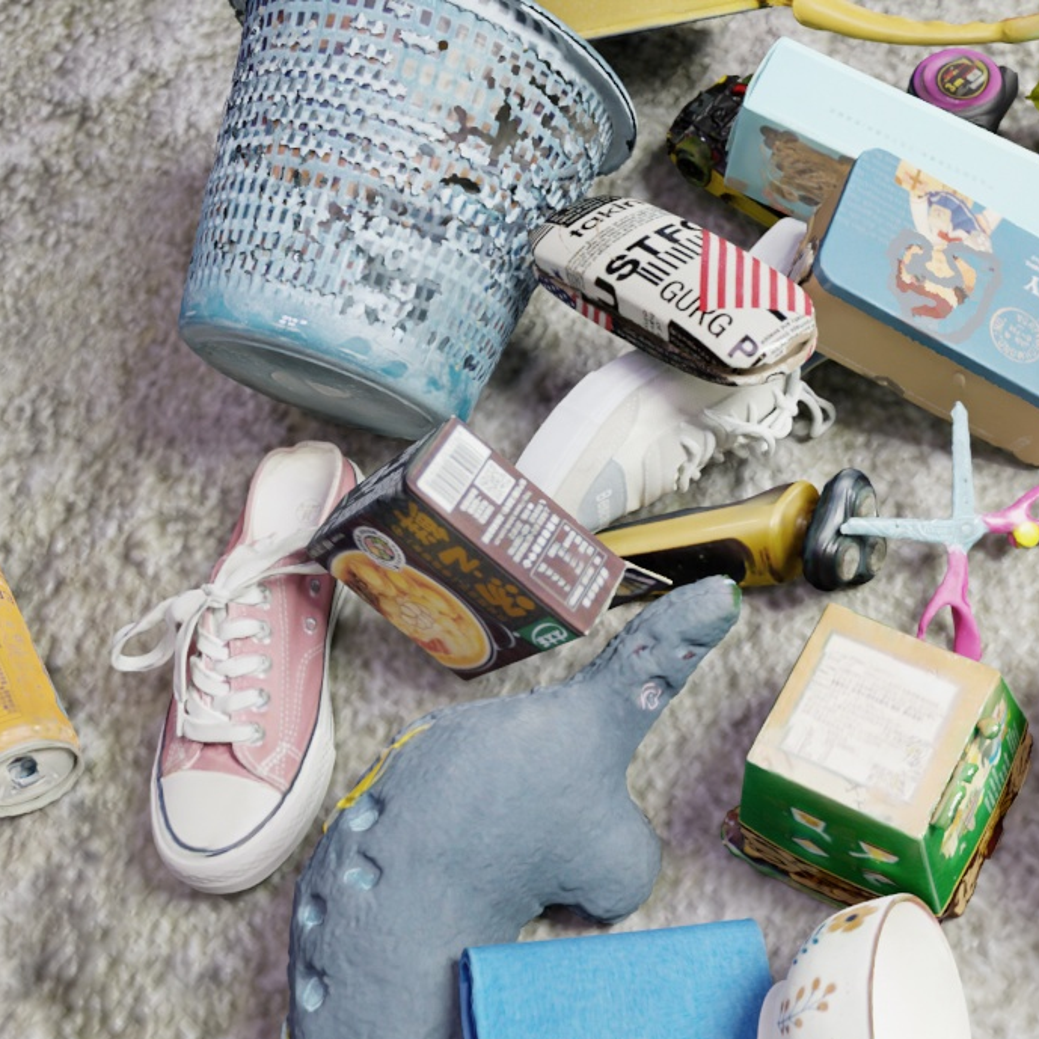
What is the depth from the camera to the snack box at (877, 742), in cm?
59.4
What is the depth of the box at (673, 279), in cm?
65.1
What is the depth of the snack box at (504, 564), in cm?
62.9
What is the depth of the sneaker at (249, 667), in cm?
68.2
